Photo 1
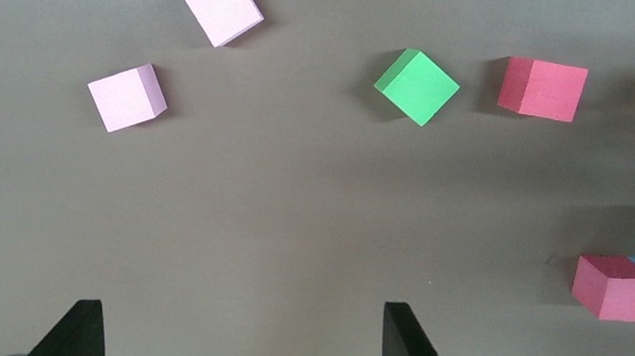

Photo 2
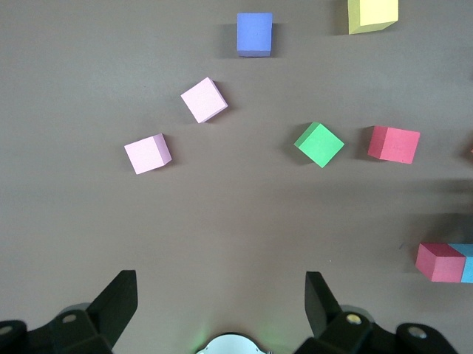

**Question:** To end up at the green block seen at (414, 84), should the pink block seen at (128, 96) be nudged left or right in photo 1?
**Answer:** right

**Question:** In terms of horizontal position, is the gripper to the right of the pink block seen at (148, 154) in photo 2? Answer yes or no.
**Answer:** yes

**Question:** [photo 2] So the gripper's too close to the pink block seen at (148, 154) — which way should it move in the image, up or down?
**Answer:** down

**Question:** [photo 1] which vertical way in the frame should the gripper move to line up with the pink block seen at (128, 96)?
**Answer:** up

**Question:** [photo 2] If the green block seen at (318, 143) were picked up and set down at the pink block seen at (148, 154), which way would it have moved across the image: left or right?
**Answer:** left

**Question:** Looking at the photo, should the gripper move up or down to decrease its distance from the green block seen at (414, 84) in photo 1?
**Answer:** up

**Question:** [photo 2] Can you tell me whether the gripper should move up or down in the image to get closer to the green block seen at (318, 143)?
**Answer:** up

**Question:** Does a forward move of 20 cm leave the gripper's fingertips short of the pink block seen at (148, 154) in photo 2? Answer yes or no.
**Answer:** yes

